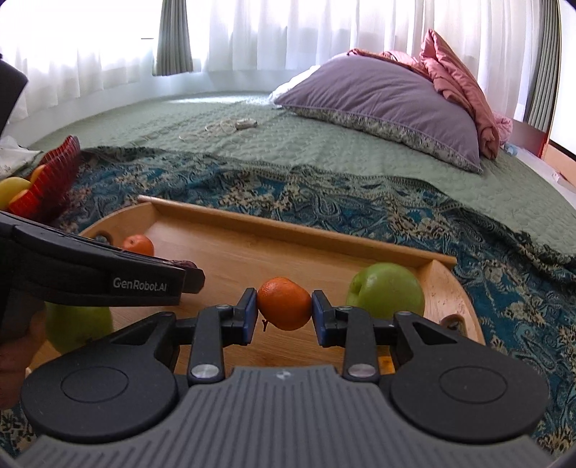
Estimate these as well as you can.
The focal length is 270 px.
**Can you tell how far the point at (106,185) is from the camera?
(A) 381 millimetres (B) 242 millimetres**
(A) 381 millimetres

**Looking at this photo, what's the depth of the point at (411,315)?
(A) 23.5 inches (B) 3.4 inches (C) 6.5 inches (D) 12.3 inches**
(B) 3.4 inches

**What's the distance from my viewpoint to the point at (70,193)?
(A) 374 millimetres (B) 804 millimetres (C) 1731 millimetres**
(A) 374 millimetres

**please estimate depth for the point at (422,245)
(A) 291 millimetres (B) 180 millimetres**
(A) 291 millimetres

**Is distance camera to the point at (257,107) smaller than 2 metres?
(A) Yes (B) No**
(A) Yes

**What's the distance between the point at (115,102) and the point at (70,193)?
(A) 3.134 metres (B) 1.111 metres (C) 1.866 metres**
(B) 1.111 metres

